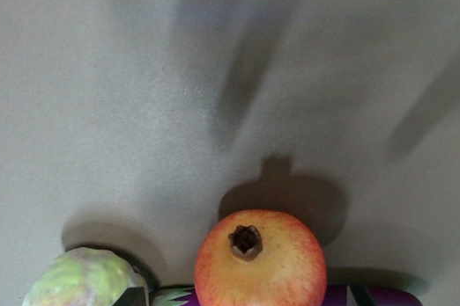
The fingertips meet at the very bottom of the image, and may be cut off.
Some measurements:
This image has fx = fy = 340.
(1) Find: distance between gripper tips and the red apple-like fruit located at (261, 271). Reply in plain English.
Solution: The distance separating the red apple-like fruit located at (261, 271) from the fingertips is 1.2 cm.
